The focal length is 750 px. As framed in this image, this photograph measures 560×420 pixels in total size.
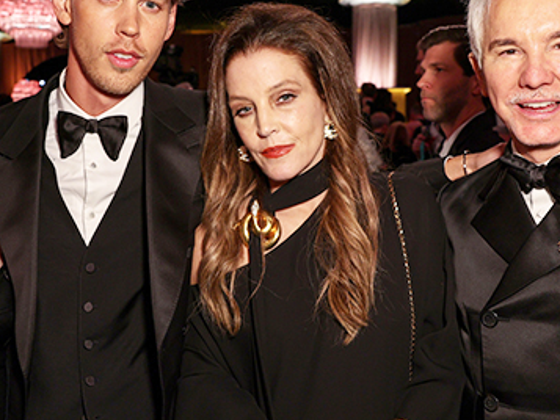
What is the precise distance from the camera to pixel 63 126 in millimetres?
1988

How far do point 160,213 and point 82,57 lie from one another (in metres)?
0.50

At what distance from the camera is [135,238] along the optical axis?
6.30 ft

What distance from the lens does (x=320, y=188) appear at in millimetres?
1790

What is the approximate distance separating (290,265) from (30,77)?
127 inches

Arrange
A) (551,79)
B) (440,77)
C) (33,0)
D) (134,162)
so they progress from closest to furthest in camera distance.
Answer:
(551,79), (134,162), (440,77), (33,0)

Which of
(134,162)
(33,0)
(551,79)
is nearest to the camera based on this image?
(551,79)

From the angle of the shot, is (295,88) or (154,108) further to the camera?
(154,108)

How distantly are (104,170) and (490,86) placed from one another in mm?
992

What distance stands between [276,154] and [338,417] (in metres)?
0.60

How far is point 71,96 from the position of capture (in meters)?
2.08

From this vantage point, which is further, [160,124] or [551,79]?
[160,124]

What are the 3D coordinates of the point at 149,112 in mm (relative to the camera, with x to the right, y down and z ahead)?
(-356, -267, 2023)

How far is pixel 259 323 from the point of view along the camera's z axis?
5.55 feet

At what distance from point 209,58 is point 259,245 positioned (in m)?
0.52

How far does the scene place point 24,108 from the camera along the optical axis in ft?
6.74

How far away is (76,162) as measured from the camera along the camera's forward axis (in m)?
1.99

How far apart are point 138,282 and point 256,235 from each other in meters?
0.35

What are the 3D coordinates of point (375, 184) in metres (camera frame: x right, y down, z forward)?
(0.23, -0.06, 1.80)

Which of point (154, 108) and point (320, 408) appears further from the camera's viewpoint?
point (154, 108)

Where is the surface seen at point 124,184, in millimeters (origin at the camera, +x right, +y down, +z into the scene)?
(-411, -69, 1955)

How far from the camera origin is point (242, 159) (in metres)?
1.88

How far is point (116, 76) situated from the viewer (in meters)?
1.97
